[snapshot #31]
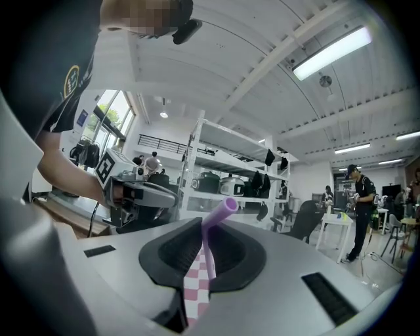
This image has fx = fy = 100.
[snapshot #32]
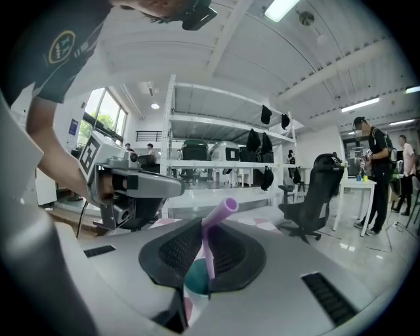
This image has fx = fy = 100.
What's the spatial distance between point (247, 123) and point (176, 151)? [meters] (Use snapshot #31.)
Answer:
~5.38 m
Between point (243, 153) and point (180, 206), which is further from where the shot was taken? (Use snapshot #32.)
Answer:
point (243, 153)
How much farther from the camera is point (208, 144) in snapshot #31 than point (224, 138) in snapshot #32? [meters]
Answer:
0.27 m
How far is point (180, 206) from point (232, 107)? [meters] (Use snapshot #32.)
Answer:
~1.41 m
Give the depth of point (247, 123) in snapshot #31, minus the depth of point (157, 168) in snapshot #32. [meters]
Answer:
0.90 m
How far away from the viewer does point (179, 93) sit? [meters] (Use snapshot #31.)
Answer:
~1.62 m
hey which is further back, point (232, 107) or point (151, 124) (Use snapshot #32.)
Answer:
point (151, 124)
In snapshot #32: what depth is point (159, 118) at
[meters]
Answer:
~5.85 m
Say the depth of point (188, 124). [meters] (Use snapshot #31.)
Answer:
~6.62 m
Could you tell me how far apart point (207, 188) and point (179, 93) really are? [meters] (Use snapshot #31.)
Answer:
~1.82 m
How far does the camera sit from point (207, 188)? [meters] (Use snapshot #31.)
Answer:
~1.26 m
